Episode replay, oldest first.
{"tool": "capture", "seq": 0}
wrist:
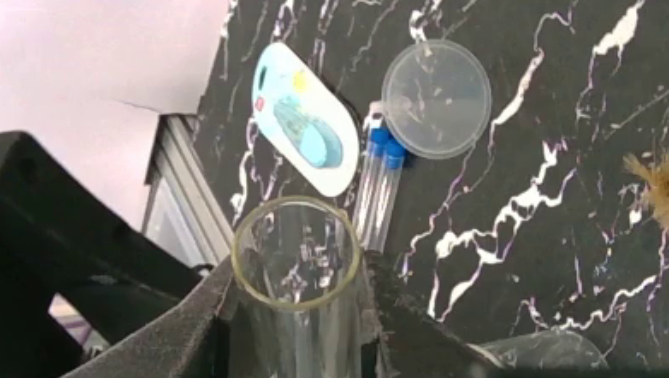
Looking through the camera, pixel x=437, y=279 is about 453 mm away.
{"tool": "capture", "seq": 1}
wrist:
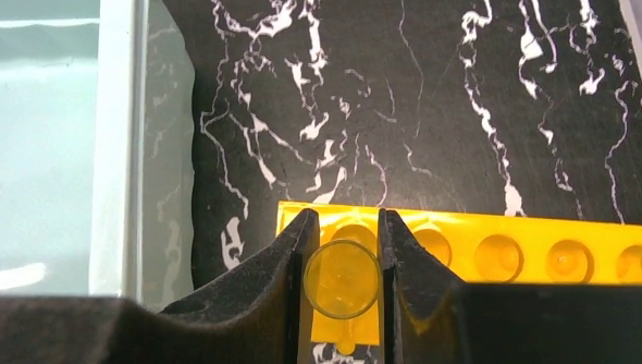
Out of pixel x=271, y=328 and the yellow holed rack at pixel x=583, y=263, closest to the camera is pixel x=271, y=328.
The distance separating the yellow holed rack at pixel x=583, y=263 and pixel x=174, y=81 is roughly 222 mm.
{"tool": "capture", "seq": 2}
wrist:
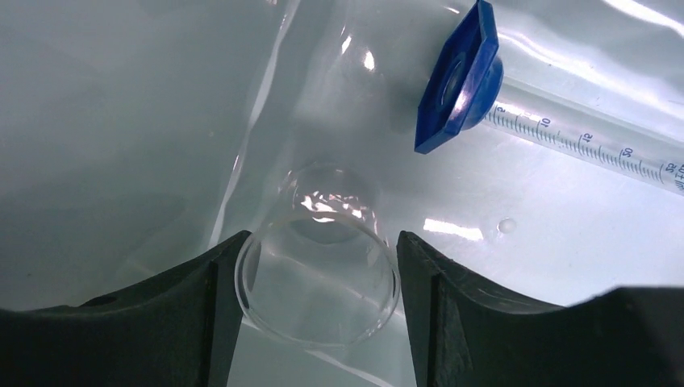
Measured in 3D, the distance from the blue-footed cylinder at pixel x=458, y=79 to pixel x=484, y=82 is 9 mm.
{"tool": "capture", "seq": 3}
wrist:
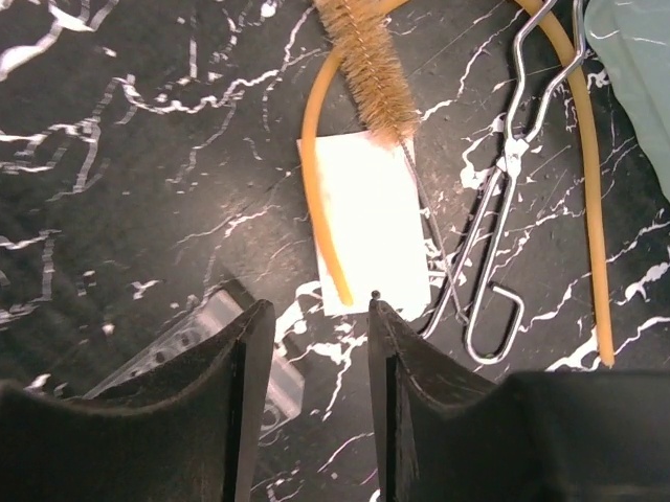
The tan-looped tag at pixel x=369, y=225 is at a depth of 245 mm.
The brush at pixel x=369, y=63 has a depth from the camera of 205 mm.
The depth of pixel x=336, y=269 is 249 mm.
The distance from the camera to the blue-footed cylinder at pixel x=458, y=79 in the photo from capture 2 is 120 mm.
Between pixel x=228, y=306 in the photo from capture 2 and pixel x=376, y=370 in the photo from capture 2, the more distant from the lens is pixel x=376, y=370 in the photo from capture 2.
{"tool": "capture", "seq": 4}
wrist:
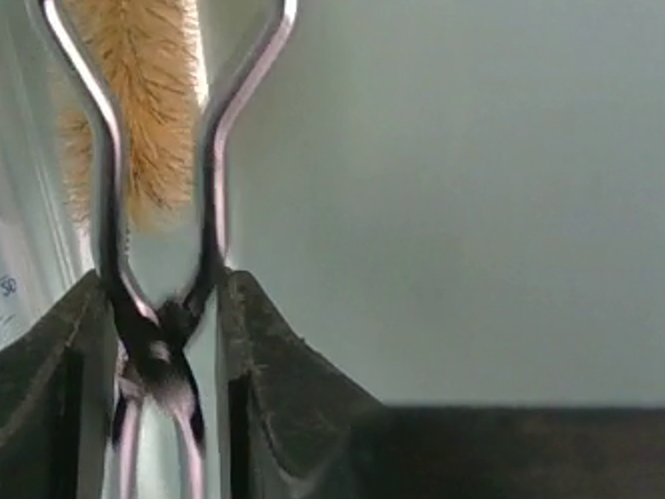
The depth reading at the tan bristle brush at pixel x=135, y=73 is 148 mm.
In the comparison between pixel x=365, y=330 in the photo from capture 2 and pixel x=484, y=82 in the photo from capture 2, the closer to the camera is pixel x=484, y=82 in the photo from capture 2.
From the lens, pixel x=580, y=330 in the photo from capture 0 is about 365 mm away.
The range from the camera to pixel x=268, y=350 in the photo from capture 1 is 70 mm.
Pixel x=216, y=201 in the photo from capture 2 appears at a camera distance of 198 mm.
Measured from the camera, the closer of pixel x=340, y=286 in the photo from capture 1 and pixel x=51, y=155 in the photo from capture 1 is pixel x=340, y=286 in the photo from capture 1.
